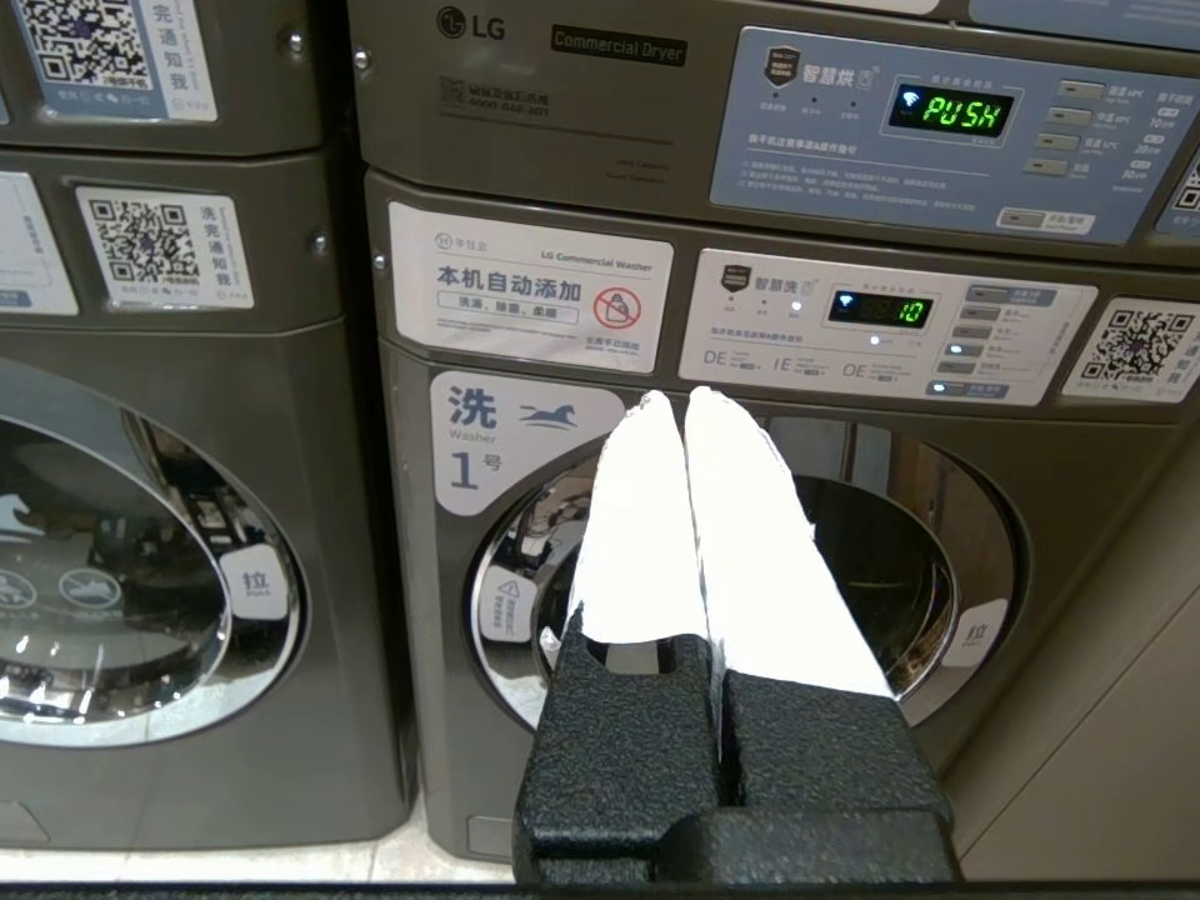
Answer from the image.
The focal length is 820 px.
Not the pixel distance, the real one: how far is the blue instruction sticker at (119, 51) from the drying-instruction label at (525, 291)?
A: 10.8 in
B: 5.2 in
A
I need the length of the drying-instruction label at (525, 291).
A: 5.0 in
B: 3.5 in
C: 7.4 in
C
